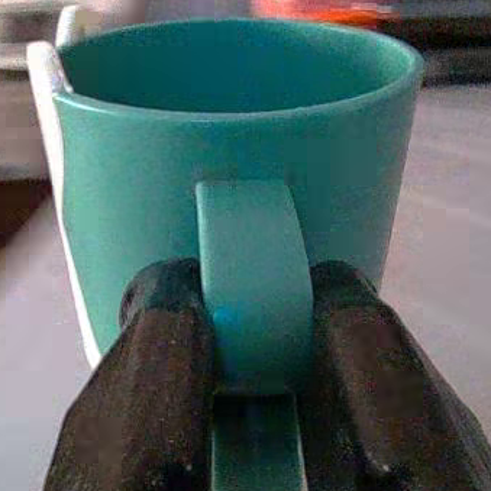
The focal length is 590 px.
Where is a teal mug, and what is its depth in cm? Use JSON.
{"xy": [238, 147], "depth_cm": 9.2}
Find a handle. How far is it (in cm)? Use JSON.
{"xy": [254, 255], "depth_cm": 8.2}
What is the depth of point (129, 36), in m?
0.159
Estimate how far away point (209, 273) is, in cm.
8.0
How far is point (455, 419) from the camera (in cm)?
6.3
